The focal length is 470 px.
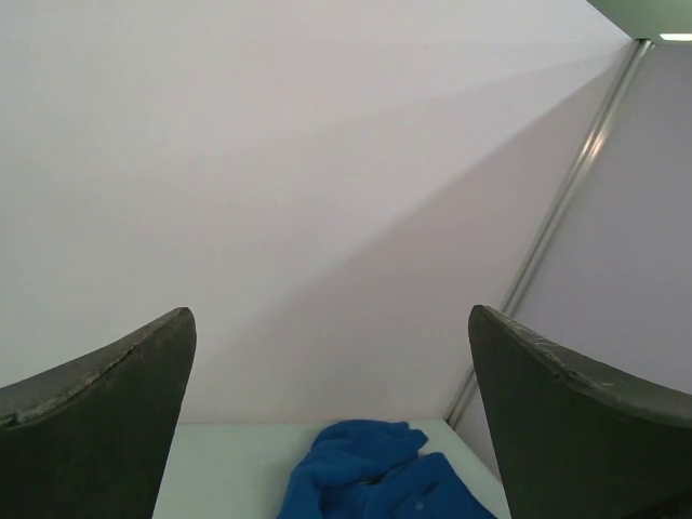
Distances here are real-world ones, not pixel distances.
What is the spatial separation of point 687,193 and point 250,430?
886mm

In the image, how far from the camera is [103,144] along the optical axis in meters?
0.589

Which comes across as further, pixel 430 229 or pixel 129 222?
pixel 430 229

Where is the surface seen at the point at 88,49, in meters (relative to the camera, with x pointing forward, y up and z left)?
(0.539, 0.248, 0.304)

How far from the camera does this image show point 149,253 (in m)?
0.673

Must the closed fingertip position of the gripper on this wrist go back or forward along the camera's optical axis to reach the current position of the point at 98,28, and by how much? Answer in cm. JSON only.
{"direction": "forward", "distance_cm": 38.5}

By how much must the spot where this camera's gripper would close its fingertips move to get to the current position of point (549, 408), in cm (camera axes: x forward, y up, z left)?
(-5.5, -1.2, -4.6)

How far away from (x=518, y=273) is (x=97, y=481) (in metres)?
1.069

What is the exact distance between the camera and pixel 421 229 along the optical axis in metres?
0.883

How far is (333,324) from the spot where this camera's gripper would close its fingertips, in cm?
74.0

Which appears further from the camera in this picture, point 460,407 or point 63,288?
point 460,407

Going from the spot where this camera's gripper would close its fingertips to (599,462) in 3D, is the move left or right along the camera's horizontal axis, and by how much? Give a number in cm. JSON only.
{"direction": "right", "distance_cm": 4.7}

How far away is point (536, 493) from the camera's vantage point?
101 mm

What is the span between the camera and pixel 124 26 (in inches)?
21.41

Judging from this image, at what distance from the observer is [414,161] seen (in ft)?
2.662

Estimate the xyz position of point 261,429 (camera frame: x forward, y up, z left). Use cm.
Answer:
(86.8, -32.0, 16.0)

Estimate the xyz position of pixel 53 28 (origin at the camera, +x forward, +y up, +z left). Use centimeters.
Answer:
(51.6, 26.1, 33.1)

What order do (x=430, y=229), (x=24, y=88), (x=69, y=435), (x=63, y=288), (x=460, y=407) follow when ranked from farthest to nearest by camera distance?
(x=460, y=407), (x=430, y=229), (x=63, y=288), (x=24, y=88), (x=69, y=435)

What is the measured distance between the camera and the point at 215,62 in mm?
605

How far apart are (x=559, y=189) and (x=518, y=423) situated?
100.8cm

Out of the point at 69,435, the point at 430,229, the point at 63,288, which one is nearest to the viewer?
the point at 69,435

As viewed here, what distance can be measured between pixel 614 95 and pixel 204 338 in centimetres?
91.9

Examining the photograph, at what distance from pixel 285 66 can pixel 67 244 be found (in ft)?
1.265

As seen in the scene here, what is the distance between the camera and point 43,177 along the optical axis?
1.881 feet

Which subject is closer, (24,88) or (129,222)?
(24,88)

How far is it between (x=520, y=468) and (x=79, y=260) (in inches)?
26.24

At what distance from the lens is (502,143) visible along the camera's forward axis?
883 millimetres
